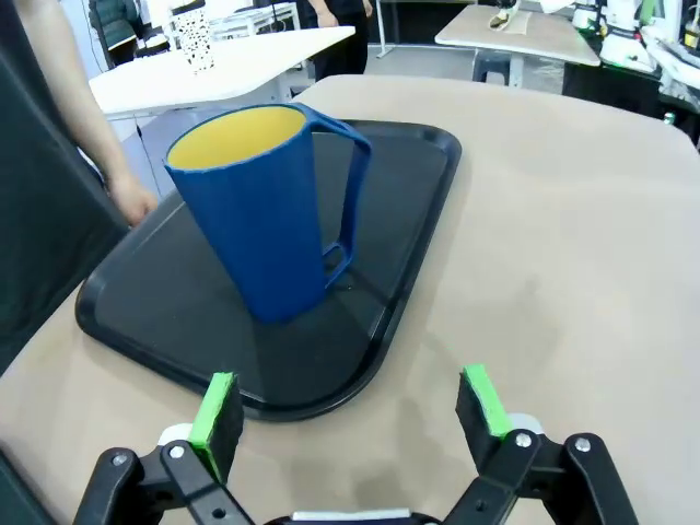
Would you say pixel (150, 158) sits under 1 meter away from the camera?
No

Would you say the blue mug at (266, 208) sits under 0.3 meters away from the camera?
Yes

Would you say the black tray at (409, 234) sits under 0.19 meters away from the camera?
No

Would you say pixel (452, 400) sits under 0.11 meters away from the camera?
No

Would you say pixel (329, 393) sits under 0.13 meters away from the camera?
No

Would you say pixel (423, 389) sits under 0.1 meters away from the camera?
No

